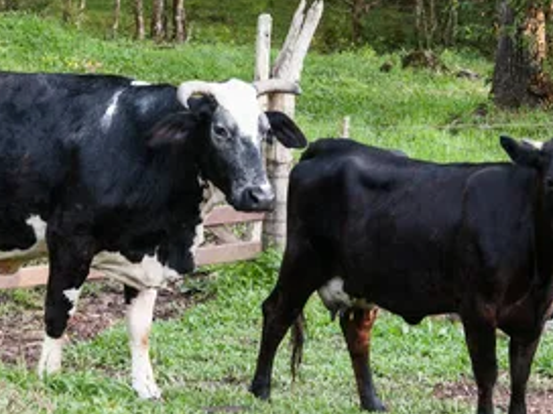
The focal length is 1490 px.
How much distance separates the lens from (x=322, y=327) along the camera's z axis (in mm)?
11822

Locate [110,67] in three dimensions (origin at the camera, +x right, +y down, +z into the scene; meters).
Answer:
(-2.77, -2.33, 24.70)

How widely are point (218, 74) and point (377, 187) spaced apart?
58.2 feet

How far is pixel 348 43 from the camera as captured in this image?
121 feet

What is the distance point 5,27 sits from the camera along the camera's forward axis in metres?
25.6

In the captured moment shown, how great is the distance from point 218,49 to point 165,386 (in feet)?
72.9

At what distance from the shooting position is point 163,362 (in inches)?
405

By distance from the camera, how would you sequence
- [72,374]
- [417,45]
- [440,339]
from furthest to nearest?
[417,45]
[440,339]
[72,374]

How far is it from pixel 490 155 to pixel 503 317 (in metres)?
9.50

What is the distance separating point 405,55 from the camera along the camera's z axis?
32312 mm

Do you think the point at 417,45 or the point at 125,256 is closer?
the point at 125,256

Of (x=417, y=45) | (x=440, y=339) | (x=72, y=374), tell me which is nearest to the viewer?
(x=72, y=374)

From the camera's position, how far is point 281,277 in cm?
908

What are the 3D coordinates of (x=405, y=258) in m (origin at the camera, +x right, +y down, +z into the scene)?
(0.74, 0.30, 8.55)

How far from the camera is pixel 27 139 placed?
884cm

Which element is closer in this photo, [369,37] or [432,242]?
[432,242]

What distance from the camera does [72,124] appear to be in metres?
8.84

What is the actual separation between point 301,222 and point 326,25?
30.4 meters

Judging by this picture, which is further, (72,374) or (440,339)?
(440,339)

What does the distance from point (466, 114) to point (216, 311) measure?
12154 mm

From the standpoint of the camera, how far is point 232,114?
8610 mm

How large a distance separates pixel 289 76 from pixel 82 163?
474 centimetres

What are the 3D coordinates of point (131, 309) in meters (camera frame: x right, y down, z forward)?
(-0.87, 0.61, 8.88)
